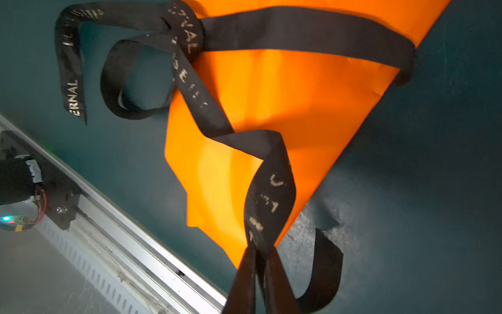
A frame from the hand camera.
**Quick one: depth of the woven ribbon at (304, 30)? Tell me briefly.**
Roughly 13.1cm from the viewpoint.

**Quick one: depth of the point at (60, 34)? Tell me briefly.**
Roughly 25.0cm from the viewpoint.

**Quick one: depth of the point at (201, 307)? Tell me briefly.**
Roughly 24.6cm from the viewpoint.

